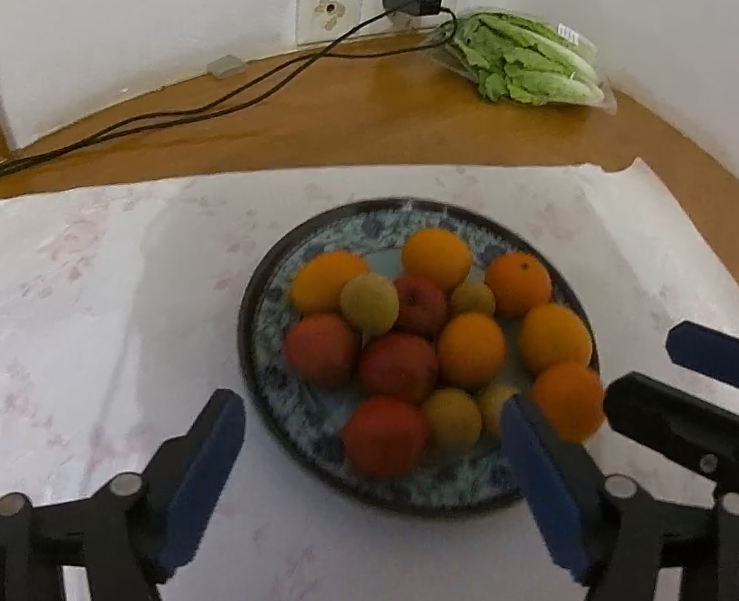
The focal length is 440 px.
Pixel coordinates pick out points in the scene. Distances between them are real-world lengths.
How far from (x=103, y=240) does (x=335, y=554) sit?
8.75 inches

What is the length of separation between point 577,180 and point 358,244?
21.5 cm

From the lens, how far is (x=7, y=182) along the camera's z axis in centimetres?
26.5

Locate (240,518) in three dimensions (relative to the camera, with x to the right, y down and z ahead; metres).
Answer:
(-0.052, 0.088, 0.153)

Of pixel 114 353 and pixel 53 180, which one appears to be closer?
pixel 114 353

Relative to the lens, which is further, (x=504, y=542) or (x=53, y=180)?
(x=53, y=180)

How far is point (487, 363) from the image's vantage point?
0.591ft

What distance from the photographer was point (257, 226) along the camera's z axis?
25.6cm

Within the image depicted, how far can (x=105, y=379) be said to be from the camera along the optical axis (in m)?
0.178

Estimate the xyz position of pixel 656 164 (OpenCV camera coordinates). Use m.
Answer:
(0.331, -0.153, 0.401)

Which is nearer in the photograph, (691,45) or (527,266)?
(527,266)

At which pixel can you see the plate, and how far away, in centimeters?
(274, 374), 18.4 centimeters

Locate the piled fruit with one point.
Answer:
[470,352]

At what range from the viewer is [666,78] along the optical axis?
1.532 ft

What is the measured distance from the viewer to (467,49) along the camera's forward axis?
40.3 cm

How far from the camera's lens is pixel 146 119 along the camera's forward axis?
0.328 meters

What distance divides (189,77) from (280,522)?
42.1cm

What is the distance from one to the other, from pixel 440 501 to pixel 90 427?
0.510 feet

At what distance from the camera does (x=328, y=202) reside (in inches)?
10.94
